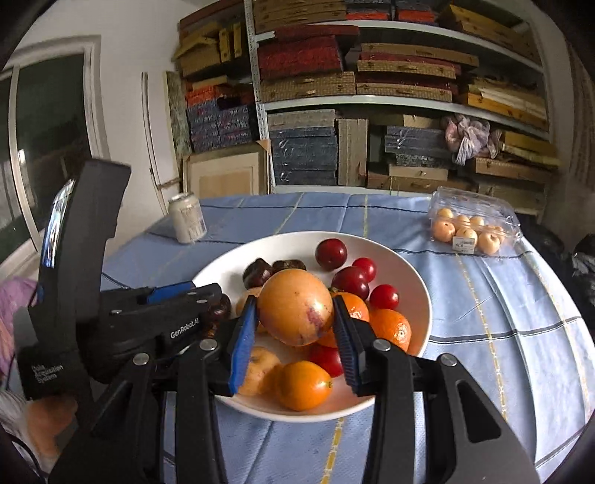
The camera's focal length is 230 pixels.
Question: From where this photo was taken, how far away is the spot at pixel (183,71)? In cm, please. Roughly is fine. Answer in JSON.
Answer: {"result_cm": 113}

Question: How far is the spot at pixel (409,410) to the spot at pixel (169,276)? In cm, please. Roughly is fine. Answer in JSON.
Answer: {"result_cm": 36}

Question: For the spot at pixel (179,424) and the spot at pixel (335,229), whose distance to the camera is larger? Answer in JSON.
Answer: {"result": "spot at pixel (335,229)"}

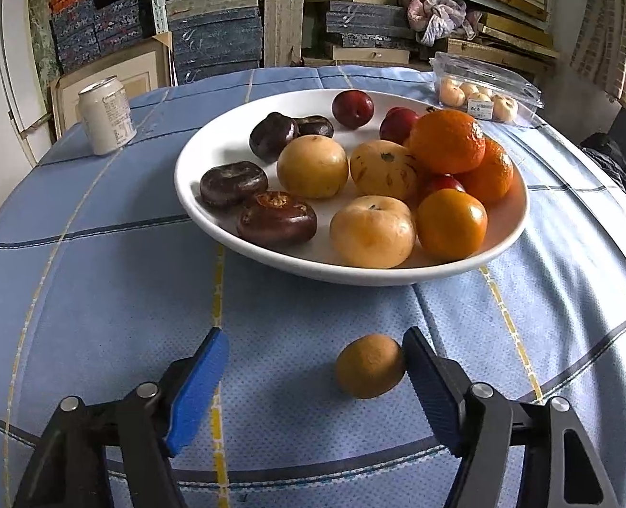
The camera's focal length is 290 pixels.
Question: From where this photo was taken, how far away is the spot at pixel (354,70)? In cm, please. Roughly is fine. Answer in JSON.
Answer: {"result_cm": 44}

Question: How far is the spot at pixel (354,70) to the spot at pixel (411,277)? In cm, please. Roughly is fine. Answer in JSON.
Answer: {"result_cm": 47}

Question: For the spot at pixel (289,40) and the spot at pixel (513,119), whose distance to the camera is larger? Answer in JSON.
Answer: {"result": "spot at pixel (289,40)"}

